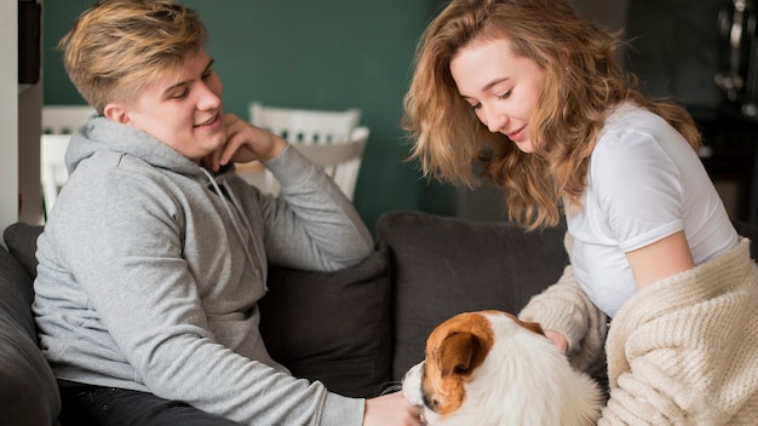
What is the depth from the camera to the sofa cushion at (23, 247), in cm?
233.2
